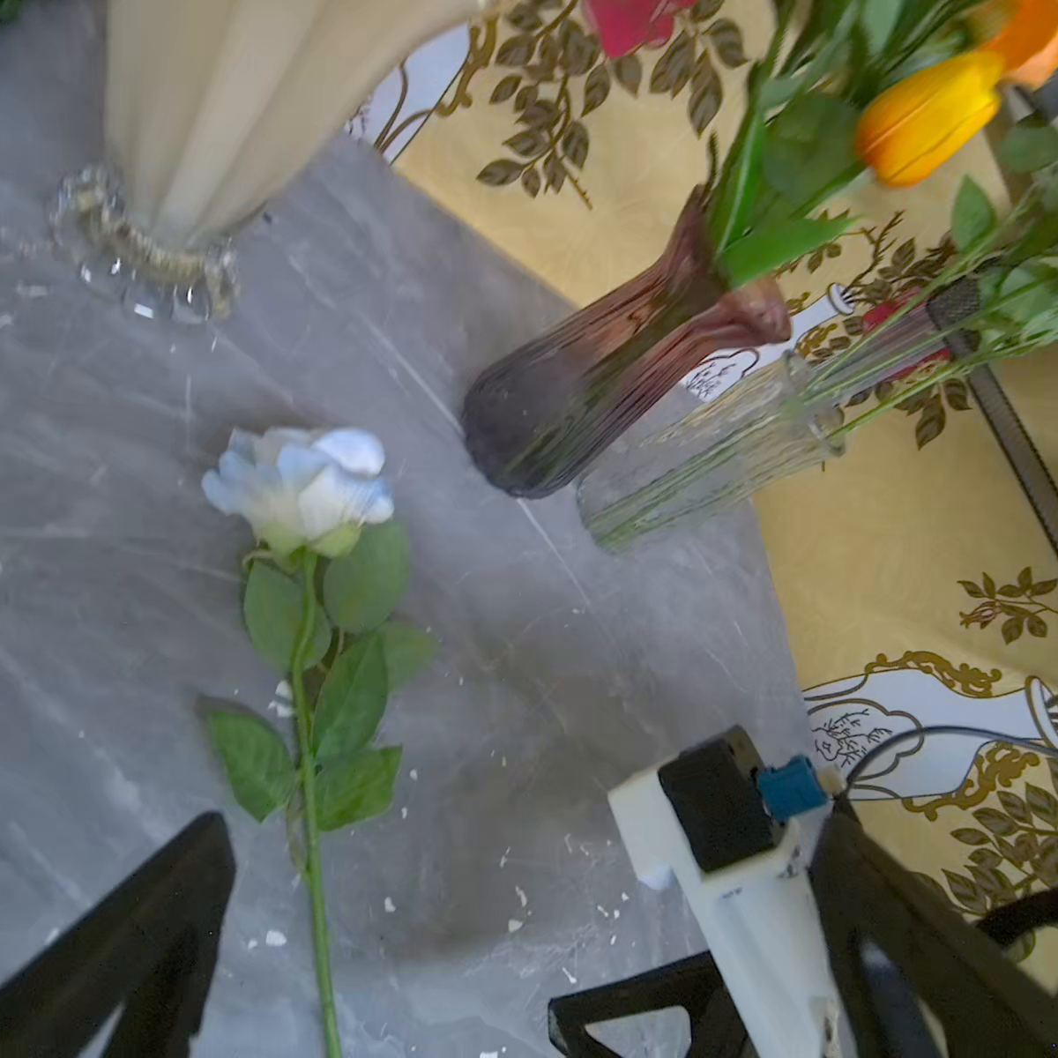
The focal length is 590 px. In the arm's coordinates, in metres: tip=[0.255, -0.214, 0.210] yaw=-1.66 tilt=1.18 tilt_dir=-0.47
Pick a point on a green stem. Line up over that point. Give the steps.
Green stem: at (310, 560)
Spot straight below the gripper: (152, 883)
Error right in the picture ≈ 0.029 m
Error up in the picture ≈ 0.134 m
Picture right, in the arm's axes = (cos(yaw), sin(yaw)) = (cos(-1.66), sin(-1.66)) = (-0.089, -0.996)
Picture up, in the arm's axes = (-sin(yaw), cos(yaw)) = (0.996, -0.089)
Move = error right × picture right + error up × picture up = 0.029 × (-0.089, -0.996) + 0.134 × (0.996, -0.089) = (0.131, -0.041) m
New position = tip + move = (0.255, -0.214) + (0.131, -0.041) = (0.386, -0.255) m
Distance to move = √(0.131² + (-0.041)²) = 0.137 m
Lined up already (within 0.02 m)? 0.137 ≥ 0.02, so no
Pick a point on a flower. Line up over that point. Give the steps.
Flower: at (299, 479)
Spot straight below the gripper: (152, 883)
Error right in the picture ≈ 0.005 m
Error up in the picture ≈ 0.153 m
Picture right, in the arm's axes = (cos(yaw), sin(yaw)) = (cos(-1.66), sin(-1.66)) = (-0.089, -0.996)
Picture up, in the arm's axes = (-sin(yaw), cos(yaw)) = (0.996, -0.089)
Move = error right × picture right + error up × picture up = 0.005 × (-0.089, -0.996) + 0.153 × (0.996, -0.089) = (0.152, -0.019) m
New position = tip + move = (0.255, -0.214) + (0.152, -0.019) = (0.407, -0.233) m
Distance to move = √(0.152² + (-0.019)²) = 0.153 m
Lined up already (within 0.02 m)? 0.153 ≥ 0.02, so no
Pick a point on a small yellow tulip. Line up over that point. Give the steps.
Small yellow tulip: at (927, 112)
Spot straight below the gripper: (152, 883)
Error right in the picture ≈ 0.116 m
Error up in the picture ≈ 0.225 m
Picture right, in the arm's axes = (cos(yaw), sin(yaw)) = (cos(-1.66), sin(-1.66)) = (-0.089, -0.996)
Picture up, in the arm's axes = (-sin(yaw), cos(yaw)) = (0.996, -0.089)
Move = error right × picture right + error up × picture up = 0.116 × (-0.089, -0.996) + 0.225 × (0.996, -0.089) = (0.214, -0.136) m
New position = tip + move = (0.255, -0.214) + (0.214, -0.136) = (0.469, -0.350) m
Distance to move = √(0.214² + (-0.136)²) = 0.254 m
Lined up already (within 0.02 m)? 0.254 ≥ 0.02, so no
